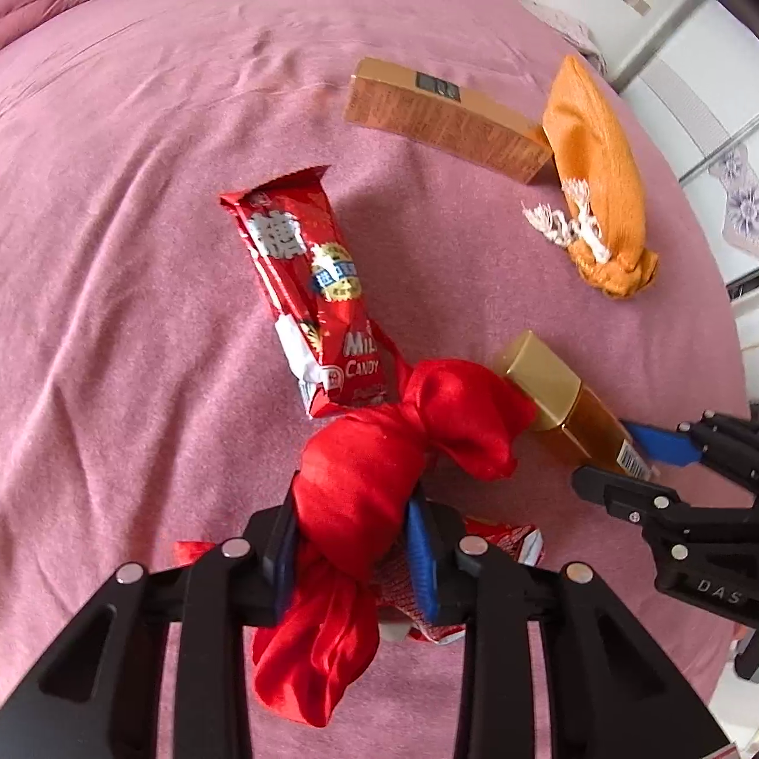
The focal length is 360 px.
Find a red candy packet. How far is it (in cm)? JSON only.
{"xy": [287, 225], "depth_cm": 12.6}
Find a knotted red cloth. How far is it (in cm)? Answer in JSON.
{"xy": [361, 467], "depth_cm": 9.9}
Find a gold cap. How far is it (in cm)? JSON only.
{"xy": [527, 362], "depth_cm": 13.8}
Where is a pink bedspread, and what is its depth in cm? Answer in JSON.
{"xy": [92, 399], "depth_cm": 12.4}
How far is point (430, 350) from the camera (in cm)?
15.5
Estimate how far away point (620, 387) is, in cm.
17.6
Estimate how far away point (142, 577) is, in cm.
6.4
